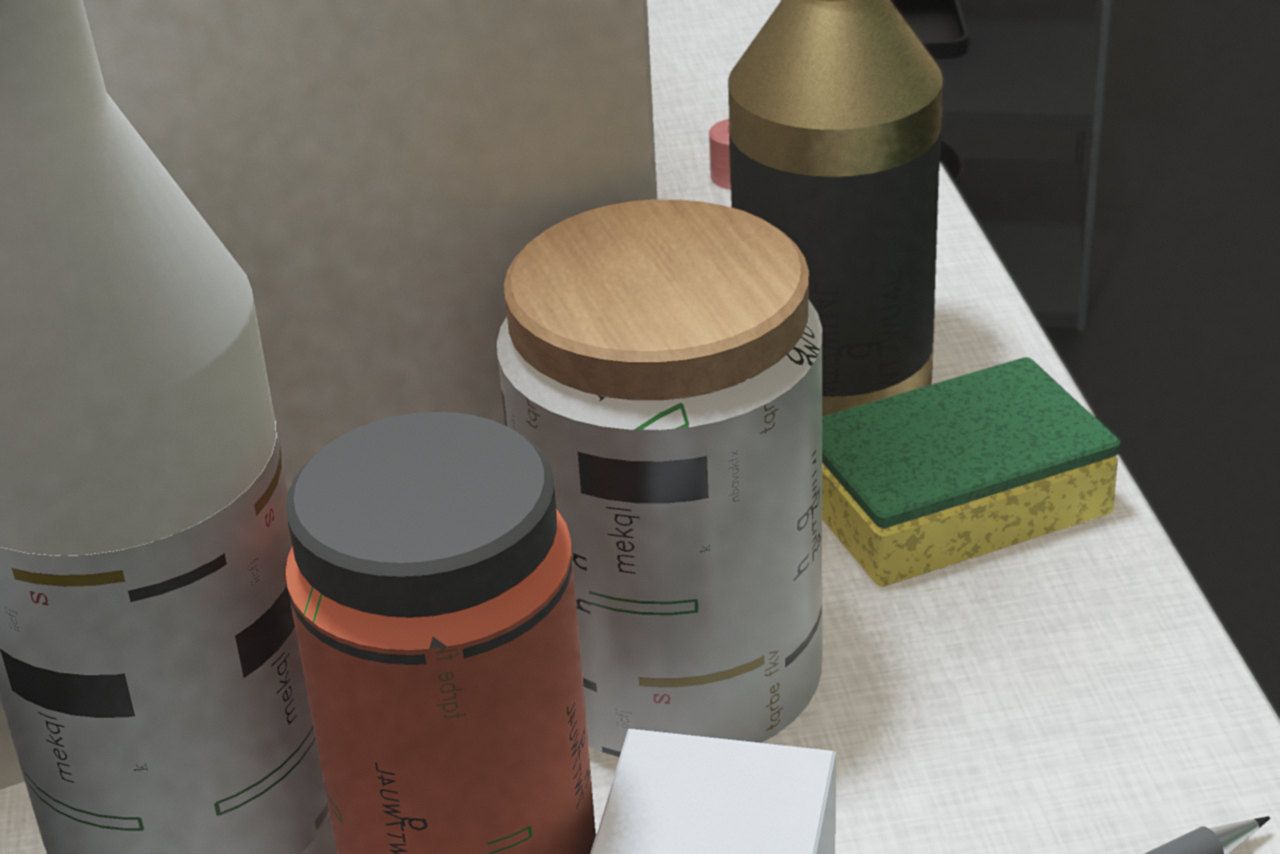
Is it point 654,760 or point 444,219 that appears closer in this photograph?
point 654,760

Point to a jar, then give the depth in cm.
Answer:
[678,459], 55.0 cm

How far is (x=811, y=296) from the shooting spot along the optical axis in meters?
0.716

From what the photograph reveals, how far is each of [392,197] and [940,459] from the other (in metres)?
0.203

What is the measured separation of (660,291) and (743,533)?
67 millimetres

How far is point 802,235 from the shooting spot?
70.4 cm

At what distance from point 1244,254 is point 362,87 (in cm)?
186.0

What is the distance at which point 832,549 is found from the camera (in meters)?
0.695

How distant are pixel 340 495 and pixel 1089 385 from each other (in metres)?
1.699

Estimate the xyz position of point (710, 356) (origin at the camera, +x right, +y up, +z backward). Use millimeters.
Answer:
(17, 17, -539)

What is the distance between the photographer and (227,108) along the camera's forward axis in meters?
0.545

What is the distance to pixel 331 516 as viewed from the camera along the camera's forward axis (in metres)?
0.468

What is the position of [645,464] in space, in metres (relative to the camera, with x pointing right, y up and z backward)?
(0.001, -0.009, -0.551)

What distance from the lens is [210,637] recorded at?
0.491 m

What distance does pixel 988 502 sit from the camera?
67.5 cm

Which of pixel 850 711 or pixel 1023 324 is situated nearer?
pixel 850 711

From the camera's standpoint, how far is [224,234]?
1.846 ft
